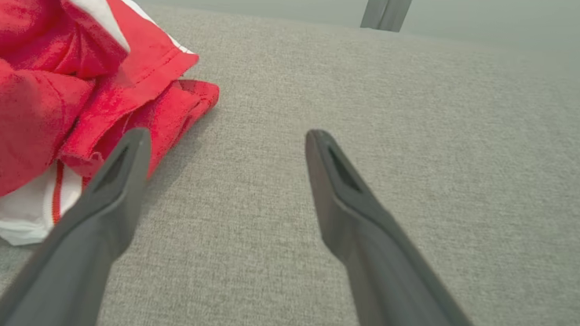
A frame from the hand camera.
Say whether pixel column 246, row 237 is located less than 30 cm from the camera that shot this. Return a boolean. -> true
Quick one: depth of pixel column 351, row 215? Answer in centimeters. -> It's roughly 8.2 cm from the lens.
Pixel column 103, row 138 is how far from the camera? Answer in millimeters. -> Around 165 mm.
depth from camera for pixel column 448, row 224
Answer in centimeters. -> I'd say 23.5 cm.
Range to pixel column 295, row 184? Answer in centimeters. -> 23.3 cm or so.
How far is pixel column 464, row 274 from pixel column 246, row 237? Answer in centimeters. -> ~11.1 cm
